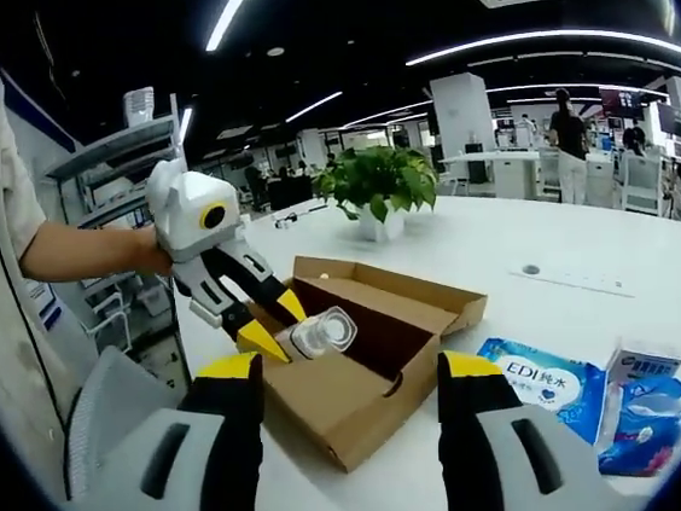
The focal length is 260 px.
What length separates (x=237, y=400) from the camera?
0.233ft

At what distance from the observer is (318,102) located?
4937 mm

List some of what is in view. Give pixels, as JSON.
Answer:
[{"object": "pale short sleeve", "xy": [17, 201]}]

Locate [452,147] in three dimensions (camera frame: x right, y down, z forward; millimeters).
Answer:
(2414, -2318, 4791)

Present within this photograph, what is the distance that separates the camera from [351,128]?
18.295 ft

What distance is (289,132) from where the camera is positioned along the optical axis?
5666 millimetres

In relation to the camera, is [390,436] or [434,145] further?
[434,145]

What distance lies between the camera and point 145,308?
1.863 metres

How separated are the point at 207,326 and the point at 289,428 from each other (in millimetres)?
360

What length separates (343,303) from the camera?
35.2 cm

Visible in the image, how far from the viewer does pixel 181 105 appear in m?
3.061

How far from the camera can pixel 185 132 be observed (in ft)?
13.634

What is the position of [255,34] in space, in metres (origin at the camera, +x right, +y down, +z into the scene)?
(-1.025, -2.538, 1.990)

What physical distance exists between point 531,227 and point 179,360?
212.8 cm

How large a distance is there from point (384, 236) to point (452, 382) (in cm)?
70.6

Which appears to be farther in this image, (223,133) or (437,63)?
(223,133)

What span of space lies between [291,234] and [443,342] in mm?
855

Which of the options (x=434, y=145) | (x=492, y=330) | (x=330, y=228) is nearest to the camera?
(x=492, y=330)
